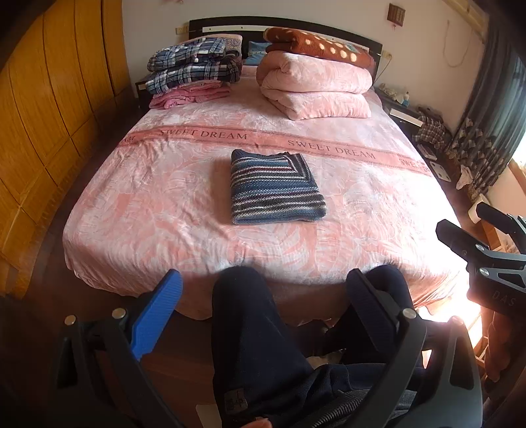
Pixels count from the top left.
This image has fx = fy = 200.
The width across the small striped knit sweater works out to 250 mm.
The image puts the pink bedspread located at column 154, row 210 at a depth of 611 mm.
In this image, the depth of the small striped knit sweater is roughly 568 mm.
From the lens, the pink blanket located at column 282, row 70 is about 772 mm away.
